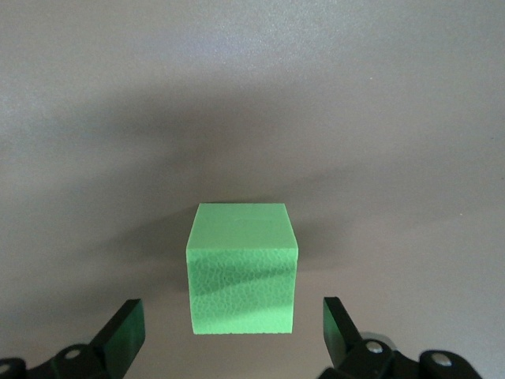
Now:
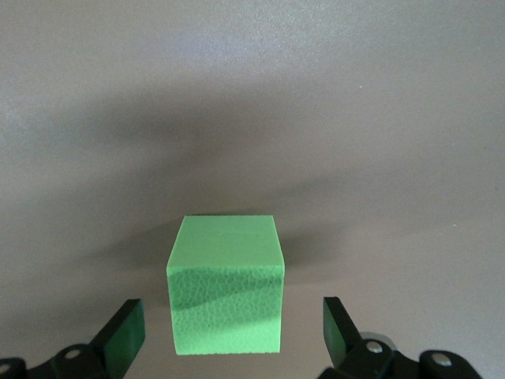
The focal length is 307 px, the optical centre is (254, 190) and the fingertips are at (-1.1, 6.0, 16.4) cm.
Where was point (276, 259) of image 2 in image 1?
[290, 242]
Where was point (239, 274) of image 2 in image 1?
[254, 256]
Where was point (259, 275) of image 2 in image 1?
[273, 257]
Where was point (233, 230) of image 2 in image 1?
[248, 217]
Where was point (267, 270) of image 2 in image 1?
[282, 252]
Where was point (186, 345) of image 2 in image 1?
[203, 325]
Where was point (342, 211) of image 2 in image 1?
[351, 199]
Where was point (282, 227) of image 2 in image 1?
[294, 215]
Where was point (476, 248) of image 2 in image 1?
[482, 236]
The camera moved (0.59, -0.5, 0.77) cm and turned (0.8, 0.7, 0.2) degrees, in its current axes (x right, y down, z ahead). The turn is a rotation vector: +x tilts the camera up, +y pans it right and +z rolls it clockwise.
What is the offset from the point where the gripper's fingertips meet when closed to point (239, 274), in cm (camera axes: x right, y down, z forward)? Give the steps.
In image 1: (254, 256)
Lens distortion: small
Corrected for the turn = (254, 256) rotated by (-0.8, -0.7, -0.2) degrees = (250, 261)
Parallax in y = 261 - 274 = -13 px
Pixels from centre = 261 - 190 = 71 px
Depth = (focal length * move down - pixels from centre * move ahead) / parallax = (307 * (-0.5) - 71 * 0.77) / (-13) = (-153.5 - 54.67) / (-13) = -208.17 / (-13) = 16.0 cm
Right of the camera = (x - centre x) * depth / focal length = (239 - 254) * 16.0 / 307 = -0.8 cm
Down from the camera = (y - centre y) * depth / focal length = (274 - 190) * 16.0 / 307 = 4.4 cm
Offset = (right, down, depth) - fingertips = (-0.8, 4.4, 16.0) - (-1.1, 6.0, 16.4) = (0.3, -1.6, -0.4) cm
Between the fingers? maybe
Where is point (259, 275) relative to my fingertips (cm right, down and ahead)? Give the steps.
In image 1: (273, 257)
Lens distortion: small
Corrected for the turn = (273, 257) rotated by (-0.8, -0.7, -0.2) degrees = (270, 261)
Parallax in y = 261 - 275 = -14 px
Pixels from centre = 261 - 190 = 71 px
Depth = (focal length * move down - pixels from centre * move ahead) / parallax = (307 * (-0.5) - 71 * 0.77) / (-14) = (-153.5 - 54.67) / (-14) = -208.17 / (-14) = 14.9 cm
Right of the camera = (x - centre x) * depth / focal length = (259 - 254) * 14.9 / 307 = 0.2 cm
Down from the camera = (y - centre y) * depth / focal length = (275 - 190) * 14.9 / 307 = 4.1 cm
Offset = (right, down, depth) - fingertips = (0.2, 4.1, 14.9) - (-1.1, 6.0, 16.4) = (1.3, -1.9, -1.5) cm
Between the fingers? no
